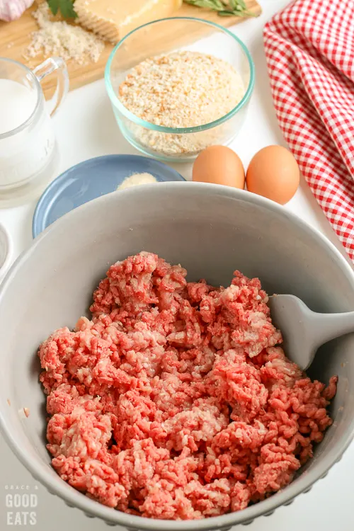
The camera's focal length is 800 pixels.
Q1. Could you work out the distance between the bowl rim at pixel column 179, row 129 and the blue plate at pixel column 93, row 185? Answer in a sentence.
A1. Between the bowl rim at pixel column 179, row 129 and the blue plate at pixel column 93, row 185, the distance is 9.6 centimeters.

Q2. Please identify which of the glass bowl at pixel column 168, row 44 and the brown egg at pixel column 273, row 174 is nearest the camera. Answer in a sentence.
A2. From the camera's viewpoint, the closer of the glass bowl at pixel column 168, row 44 and the brown egg at pixel column 273, row 174 is the brown egg.

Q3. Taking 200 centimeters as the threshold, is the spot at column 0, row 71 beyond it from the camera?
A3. no

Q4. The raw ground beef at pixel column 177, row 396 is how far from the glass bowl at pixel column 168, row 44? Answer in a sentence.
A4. The straight-line distance between the glass bowl at pixel column 168, row 44 and the raw ground beef at pixel column 177, row 396 is 39.3 centimeters.

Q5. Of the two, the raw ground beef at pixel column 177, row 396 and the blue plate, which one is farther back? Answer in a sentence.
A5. Of the raw ground beef at pixel column 177, row 396 and the blue plate, the one with the larger depth is the blue plate.

